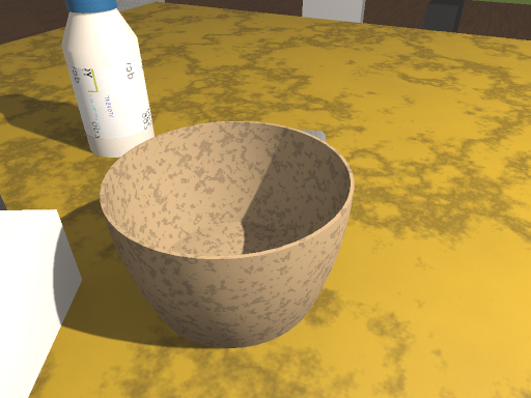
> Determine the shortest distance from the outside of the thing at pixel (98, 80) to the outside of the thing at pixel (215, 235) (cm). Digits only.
10
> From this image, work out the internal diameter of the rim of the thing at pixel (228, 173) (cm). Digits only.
10
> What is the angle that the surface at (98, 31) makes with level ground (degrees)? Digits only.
63
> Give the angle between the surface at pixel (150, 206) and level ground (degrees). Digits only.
80
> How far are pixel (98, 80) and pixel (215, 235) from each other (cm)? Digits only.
13
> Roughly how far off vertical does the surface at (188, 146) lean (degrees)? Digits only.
4
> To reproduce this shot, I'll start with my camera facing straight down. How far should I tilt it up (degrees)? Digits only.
55
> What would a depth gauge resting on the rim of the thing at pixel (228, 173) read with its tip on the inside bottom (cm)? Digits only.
6
